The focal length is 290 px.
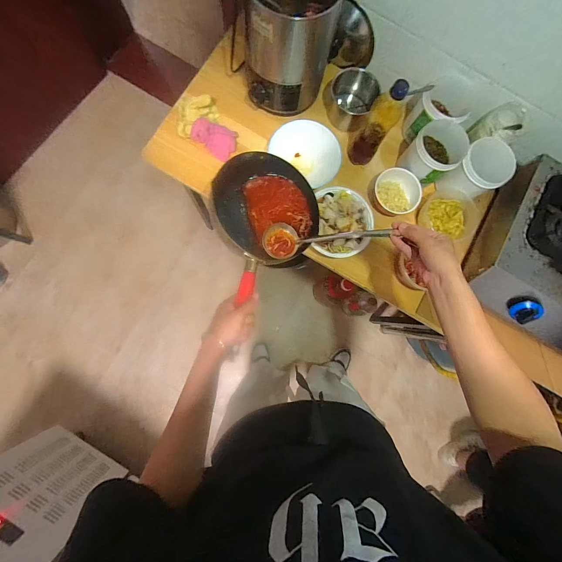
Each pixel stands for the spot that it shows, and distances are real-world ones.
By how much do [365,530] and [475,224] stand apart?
0.74 metres

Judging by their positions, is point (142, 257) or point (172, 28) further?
point (172, 28)

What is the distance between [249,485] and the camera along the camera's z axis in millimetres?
338

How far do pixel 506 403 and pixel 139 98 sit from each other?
1769mm

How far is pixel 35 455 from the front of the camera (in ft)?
3.18

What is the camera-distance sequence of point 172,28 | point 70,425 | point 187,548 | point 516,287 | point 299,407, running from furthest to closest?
point 172,28 → point 70,425 → point 516,287 → point 299,407 → point 187,548

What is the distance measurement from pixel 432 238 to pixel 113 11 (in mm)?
1992

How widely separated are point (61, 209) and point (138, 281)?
536 mm

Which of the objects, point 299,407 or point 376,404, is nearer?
point 299,407

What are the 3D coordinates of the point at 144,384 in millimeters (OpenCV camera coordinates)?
(-644, 486, 1349)

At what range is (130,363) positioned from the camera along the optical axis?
1.35m

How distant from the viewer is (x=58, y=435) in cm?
108.0

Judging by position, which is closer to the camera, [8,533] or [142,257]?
[8,533]

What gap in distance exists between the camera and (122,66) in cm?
156.9

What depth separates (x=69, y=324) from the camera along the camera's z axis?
4.291 ft

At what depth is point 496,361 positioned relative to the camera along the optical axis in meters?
0.37

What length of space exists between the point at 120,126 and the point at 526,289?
1748 mm

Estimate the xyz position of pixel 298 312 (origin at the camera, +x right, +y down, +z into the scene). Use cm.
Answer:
(9.0, 16.1, 145.4)

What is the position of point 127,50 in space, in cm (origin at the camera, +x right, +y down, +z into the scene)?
(-84.3, -126.6, 156.9)

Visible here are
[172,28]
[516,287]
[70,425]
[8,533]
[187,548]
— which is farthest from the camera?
[172,28]

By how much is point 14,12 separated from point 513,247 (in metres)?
2.04

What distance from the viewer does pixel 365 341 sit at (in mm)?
1452

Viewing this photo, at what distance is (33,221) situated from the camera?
1391mm
